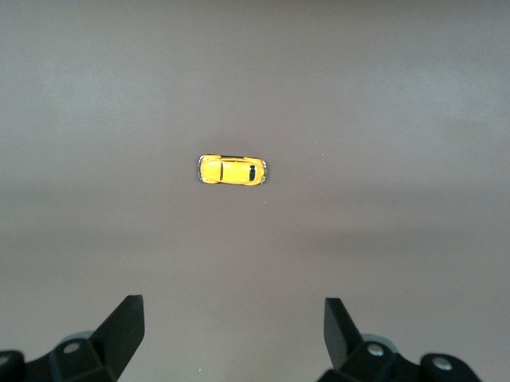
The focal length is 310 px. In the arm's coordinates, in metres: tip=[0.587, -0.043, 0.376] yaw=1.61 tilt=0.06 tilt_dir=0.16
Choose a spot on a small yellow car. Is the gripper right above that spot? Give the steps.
Small yellow car: pixel (217, 169)
Spot straight below the gripper: (246, 188)
Gap right in the picture ≈ -0.047 m
Gap up in the picture ≈ 0.038 m
Picture right, in the arm's axes = (cos(yaw), sin(yaw)) = (cos(1.61), sin(1.61)) = (-0.039, 0.999)
Picture up, in the arm's axes = (-sin(yaw), cos(yaw)) = (-0.999, -0.039)
Move = gap right × picture right + gap up × picture up = -0.047 × (-0.039, 0.999) + 0.038 × (-0.999, -0.039) = (-0.036, -0.048) m
Goal = tip + move = (0.587, -0.043) + (-0.036, -0.048) = (0.551, -0.091) m
Distance to move = √((-0.036)² + (-0.048)²) = 0.060 m
Lined up (within 0.02 m)? 0.060 ≥ 0.02, so no
